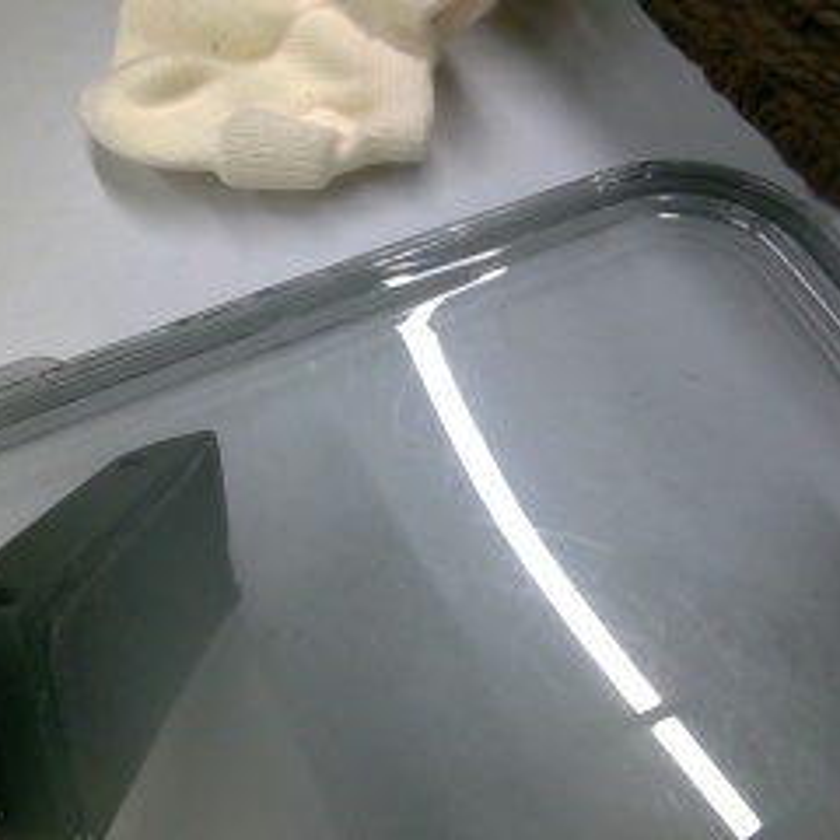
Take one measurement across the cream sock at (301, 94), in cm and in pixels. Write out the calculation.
True size ≈ 6.4 cm
Endpoints: (85, 94), (432, 94)
Apparent size = 432 − 85 = 347 px
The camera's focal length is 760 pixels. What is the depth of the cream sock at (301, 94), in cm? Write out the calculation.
Distance from the camera = focal length × true size / apparent size = 760 × 6.4 / 347 = 14.0 cm
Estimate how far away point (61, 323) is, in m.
0.129
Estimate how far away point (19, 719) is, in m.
0.055
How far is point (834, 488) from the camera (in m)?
0.111
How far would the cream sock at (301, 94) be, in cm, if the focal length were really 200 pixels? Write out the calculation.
Distance from the camera = focal length × true size / apparent size = 200 × 6.4 / 347 = 3.7 cm
